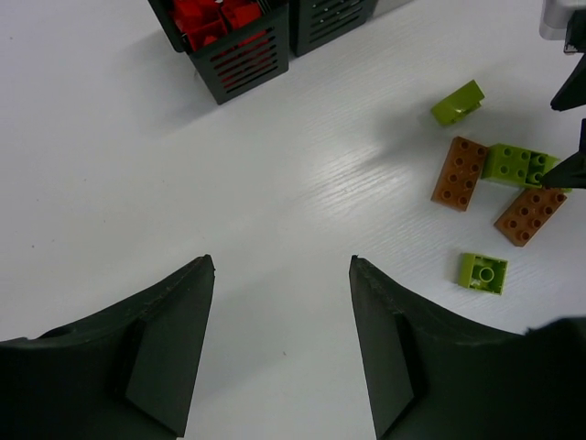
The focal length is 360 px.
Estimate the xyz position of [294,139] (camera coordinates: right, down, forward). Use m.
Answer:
(-0.002, -0.075, 0.336)

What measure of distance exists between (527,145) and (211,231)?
0.311 meters

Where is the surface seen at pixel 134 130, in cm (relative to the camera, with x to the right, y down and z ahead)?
(-15.2, -8.4, 33.4)

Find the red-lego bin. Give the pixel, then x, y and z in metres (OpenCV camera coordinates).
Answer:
(240, 55), at (-0.042, -0.122, 0.264)

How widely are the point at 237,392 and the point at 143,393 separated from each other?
0.916 ft

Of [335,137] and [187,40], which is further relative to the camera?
[335,137]

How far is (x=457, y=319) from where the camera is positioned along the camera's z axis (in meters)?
0.082

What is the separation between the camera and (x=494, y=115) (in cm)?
34.0

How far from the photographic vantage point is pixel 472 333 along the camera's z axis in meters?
0.070

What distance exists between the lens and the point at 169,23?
23.0 centimetres

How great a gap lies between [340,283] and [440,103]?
187mm

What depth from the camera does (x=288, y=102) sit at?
33.6 centimetres

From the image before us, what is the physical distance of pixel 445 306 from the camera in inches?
13.30

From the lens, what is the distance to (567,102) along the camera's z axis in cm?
29.5

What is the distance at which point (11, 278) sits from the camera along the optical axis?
331mm

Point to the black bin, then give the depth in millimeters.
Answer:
(334, 16), 292 millimeters

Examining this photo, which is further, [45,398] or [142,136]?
[142,136]

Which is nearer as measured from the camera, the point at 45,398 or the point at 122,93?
the point at 45,398

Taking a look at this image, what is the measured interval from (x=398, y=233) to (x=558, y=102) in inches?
6.74
